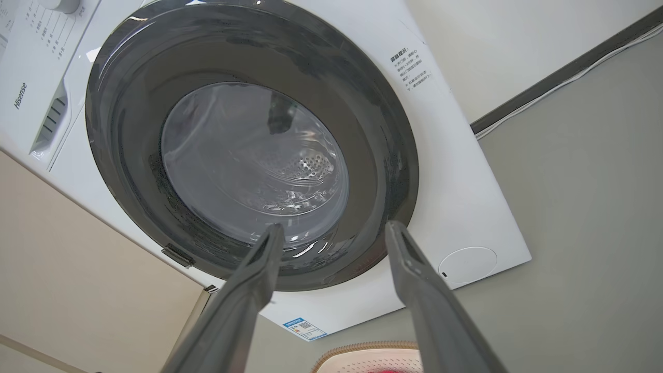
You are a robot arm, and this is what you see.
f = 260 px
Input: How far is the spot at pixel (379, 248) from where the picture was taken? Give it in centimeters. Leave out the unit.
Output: 40.9
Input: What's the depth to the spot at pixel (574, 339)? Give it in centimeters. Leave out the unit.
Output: 38.4
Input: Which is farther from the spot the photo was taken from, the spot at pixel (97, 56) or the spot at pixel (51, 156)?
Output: spot at pixel (51, 156)
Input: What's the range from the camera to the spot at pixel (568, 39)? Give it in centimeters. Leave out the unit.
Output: 53.6
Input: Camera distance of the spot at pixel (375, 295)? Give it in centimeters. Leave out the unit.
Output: 54.9
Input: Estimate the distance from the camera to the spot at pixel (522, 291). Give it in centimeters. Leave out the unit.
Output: 47.8
